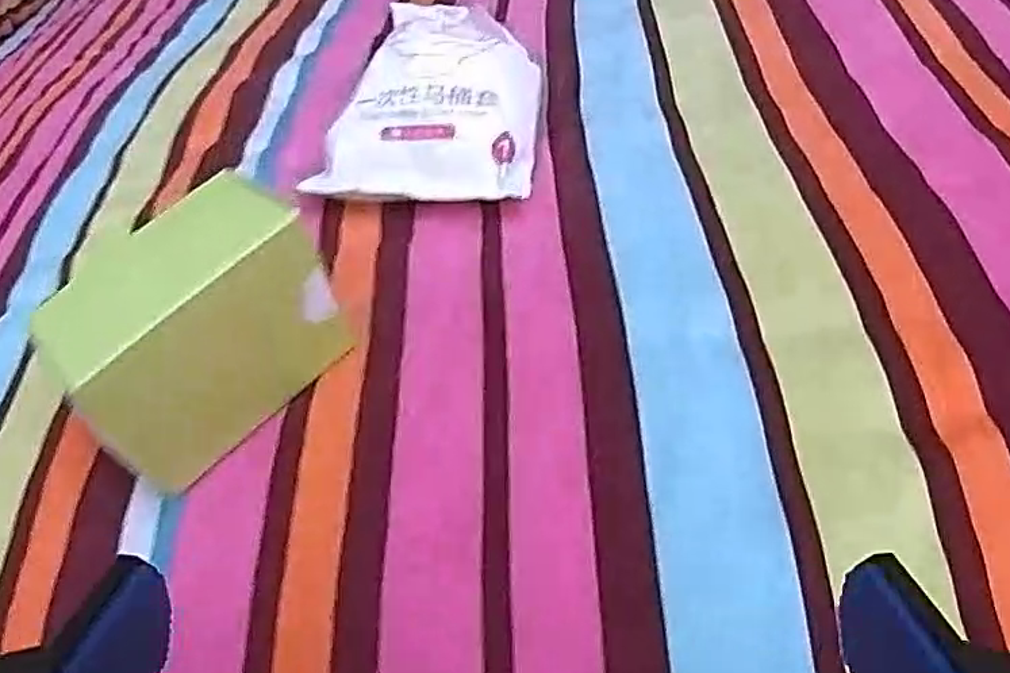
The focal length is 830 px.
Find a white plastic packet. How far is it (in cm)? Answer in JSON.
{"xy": [436, 110], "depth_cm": 29.4}
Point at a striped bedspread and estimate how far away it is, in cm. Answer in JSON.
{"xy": [632, 454], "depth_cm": 21.0}
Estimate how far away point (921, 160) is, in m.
0.27
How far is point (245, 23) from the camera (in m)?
0.48
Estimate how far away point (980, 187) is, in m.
0.25
